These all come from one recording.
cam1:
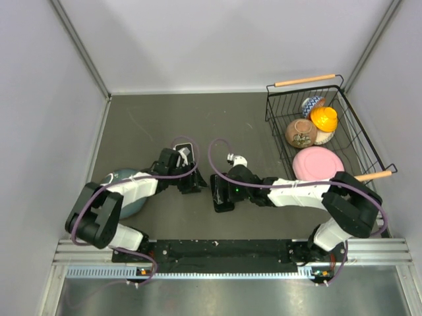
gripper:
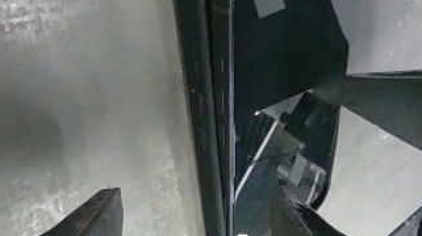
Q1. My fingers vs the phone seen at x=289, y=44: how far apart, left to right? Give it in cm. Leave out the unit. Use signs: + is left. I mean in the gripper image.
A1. -3.2

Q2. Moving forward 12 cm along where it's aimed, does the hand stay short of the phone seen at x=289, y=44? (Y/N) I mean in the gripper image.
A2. N.

